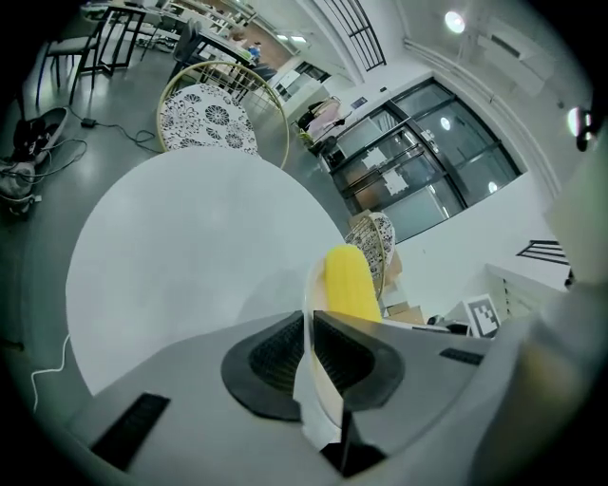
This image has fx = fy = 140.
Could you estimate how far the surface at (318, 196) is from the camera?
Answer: About 2.64 meters.
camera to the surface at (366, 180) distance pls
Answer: The camera is 3.32 meters from the surface at (366, 180).
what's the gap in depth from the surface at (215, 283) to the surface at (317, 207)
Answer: Estimated 0.25 meters.
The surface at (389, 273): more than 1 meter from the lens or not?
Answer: Yes
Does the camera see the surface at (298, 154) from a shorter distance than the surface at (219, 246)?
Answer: No
